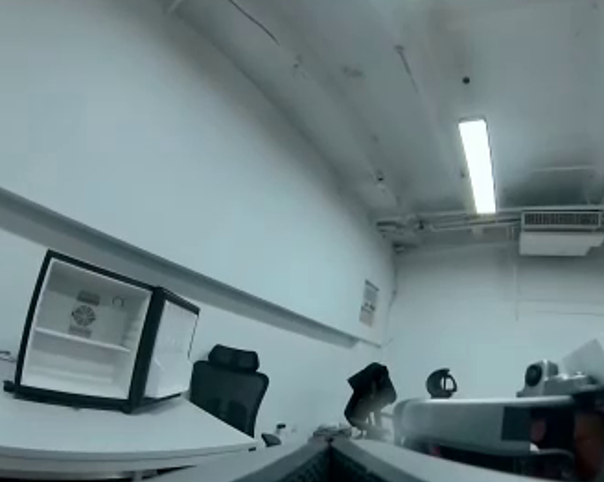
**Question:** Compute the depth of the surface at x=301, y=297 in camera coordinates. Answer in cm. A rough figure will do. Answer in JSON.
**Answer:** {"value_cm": 265}

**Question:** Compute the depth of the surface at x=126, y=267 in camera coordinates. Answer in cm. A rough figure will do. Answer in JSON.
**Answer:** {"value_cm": 160}

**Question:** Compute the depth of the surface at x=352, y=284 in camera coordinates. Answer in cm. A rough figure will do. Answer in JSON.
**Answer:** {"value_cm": 341}

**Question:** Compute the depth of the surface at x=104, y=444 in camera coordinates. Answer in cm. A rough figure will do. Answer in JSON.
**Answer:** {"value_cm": 58}

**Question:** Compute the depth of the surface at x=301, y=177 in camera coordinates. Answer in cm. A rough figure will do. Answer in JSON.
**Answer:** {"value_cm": 287}

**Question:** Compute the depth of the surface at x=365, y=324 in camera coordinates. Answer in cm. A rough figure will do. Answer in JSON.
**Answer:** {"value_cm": 356}

